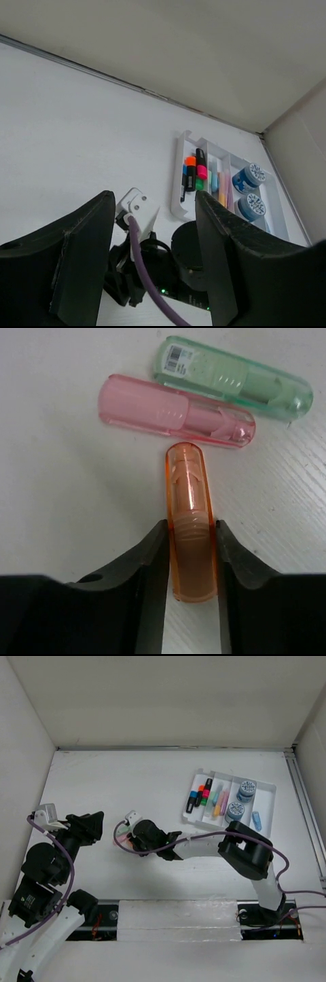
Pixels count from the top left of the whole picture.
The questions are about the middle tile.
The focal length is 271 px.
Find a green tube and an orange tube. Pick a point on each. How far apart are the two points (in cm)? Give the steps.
Green tube: at (236, 383), depth: about 13.5 cm
Orange tube: at (187, 490), depth: about 13.9 cm
Offset across the image: about 5.9 cm
Depth offset = 13.9 - 13.5 = 0.4 cm
Total distance = sqrt(offset across the image^2 + depth offset^2) = sqrt(5.9^2 + 0.4^2) = 5.9 cm
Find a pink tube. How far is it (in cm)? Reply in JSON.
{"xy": [175, 419], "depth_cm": 13.8}
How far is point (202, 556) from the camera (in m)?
0.136
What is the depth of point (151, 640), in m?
0.086
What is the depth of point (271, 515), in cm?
14.7
